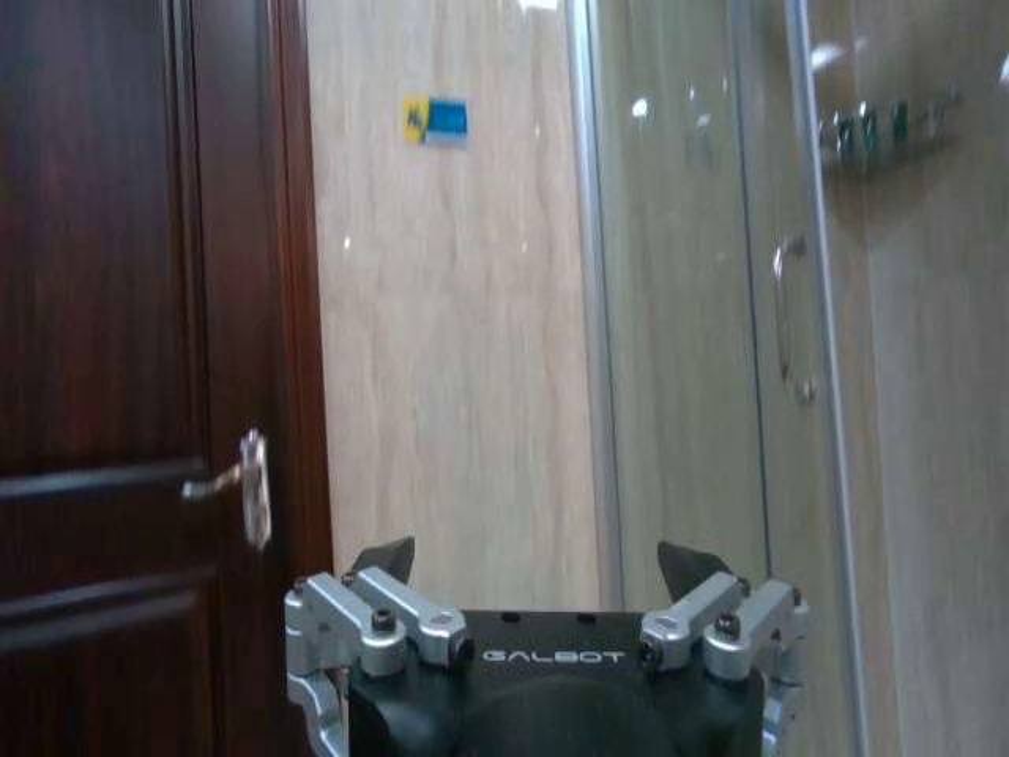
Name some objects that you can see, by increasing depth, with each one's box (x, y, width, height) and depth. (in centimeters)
glass shower door: [586, 0, 272, 755]; 75.0 cm
dark brown wooden door: [0, 0, 296, 755]; 83.9 cm
yellow and blue sticker: [404, 98, 64, 47]; 92.4 cm

